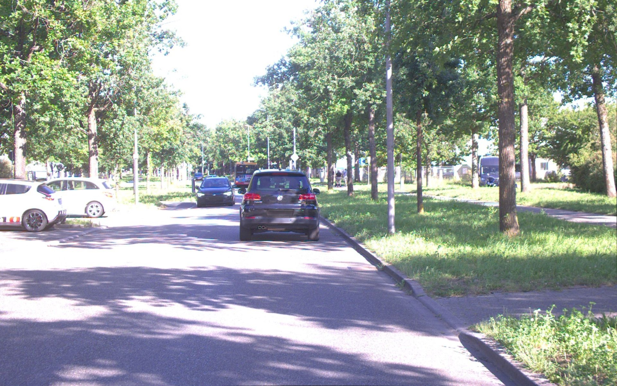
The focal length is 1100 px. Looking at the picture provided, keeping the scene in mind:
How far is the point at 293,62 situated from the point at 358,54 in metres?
10.5

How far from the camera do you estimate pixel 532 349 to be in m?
8.46

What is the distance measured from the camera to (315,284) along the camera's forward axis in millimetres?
15026

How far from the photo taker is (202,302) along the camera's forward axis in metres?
13.0

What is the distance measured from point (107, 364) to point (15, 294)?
589cm

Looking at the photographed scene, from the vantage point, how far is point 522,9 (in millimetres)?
20192

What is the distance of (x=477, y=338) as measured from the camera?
9939mm

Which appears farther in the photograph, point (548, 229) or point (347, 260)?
point (548, 229)

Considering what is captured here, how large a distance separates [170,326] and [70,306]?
221cm

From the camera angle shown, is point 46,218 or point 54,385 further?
point 46,218

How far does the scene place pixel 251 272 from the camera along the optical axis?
16740mm

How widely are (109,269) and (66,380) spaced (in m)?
9.43

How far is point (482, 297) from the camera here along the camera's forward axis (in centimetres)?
1308

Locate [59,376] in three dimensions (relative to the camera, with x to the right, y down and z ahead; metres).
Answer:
(-1.86, 1.40, 8.30)

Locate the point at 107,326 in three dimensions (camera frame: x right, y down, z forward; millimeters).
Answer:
(-1978, 1355, 10953)

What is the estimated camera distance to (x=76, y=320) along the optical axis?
11.4 metres

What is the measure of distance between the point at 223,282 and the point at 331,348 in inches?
224

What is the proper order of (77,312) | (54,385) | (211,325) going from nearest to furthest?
1. (54,385)
2. (211,325)
3. (77,312)

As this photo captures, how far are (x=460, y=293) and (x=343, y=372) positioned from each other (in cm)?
518

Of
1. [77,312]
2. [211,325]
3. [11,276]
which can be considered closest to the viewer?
[211,325]

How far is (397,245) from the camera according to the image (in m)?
19.2

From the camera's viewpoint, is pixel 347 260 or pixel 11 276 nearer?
pixel 11 276

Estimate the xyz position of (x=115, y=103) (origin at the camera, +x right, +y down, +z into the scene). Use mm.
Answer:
(-8719, -3865, 50240)
